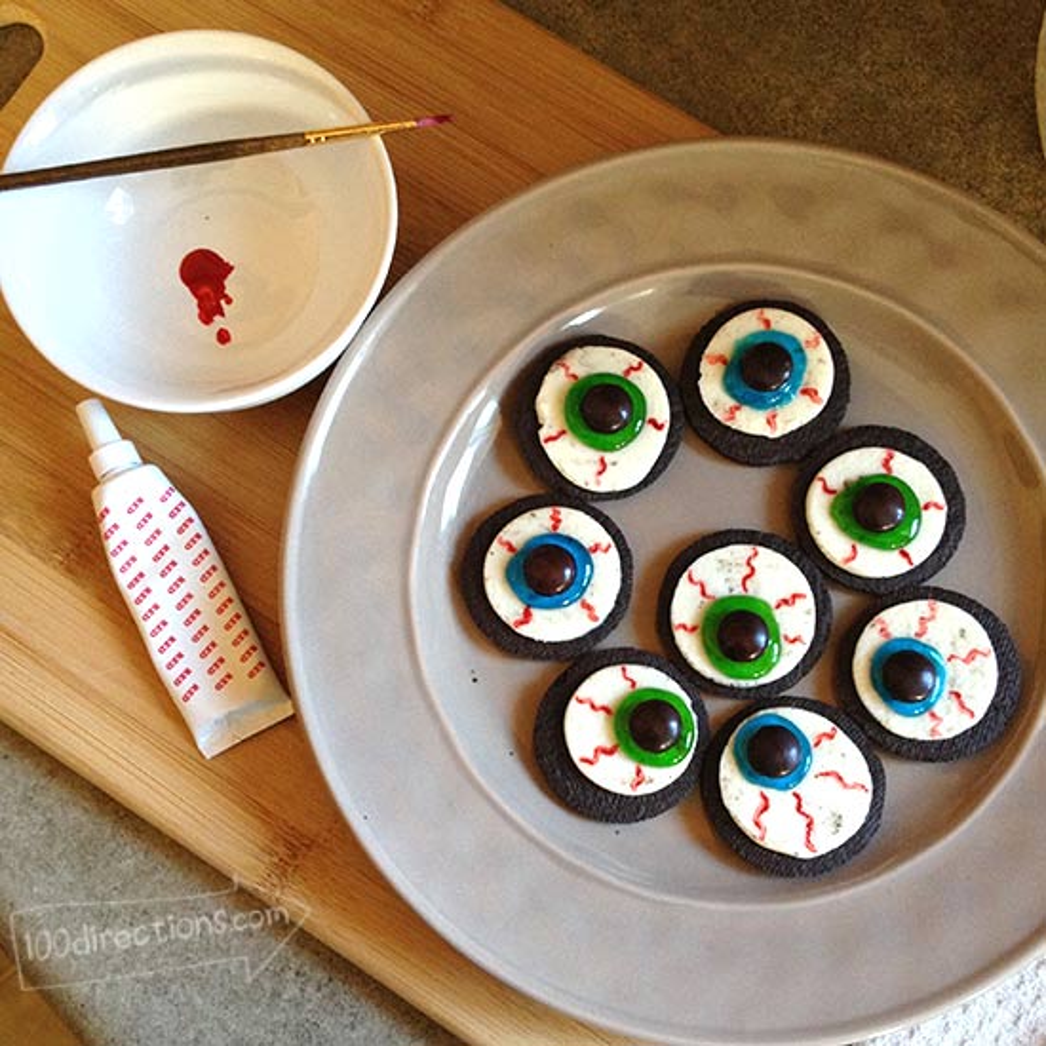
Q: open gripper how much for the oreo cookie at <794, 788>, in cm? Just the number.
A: 4.5
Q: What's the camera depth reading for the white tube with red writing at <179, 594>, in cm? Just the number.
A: 52.1
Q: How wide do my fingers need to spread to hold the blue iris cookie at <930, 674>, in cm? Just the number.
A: 4.5
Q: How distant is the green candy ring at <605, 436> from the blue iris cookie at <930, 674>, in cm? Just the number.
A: 9.8
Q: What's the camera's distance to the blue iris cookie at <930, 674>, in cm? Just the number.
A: 50.0
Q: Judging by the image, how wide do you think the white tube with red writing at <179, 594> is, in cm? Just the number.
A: 2.6
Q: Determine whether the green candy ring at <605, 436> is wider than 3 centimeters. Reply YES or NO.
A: NO
